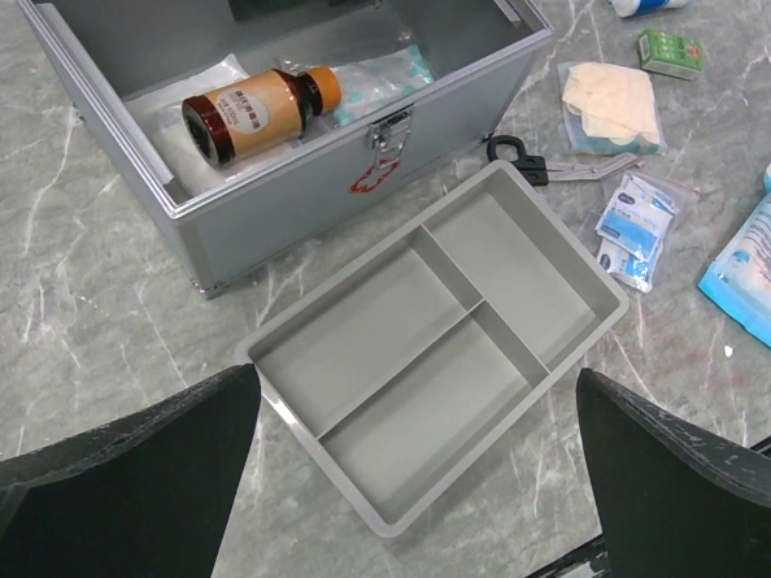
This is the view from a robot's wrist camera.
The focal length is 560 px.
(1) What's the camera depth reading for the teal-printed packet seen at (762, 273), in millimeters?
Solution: 472mm
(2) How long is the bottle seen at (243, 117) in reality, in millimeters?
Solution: 102mm
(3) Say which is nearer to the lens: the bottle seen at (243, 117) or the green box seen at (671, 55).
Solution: the bottle
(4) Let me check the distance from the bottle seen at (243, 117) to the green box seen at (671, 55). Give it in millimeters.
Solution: 392mm
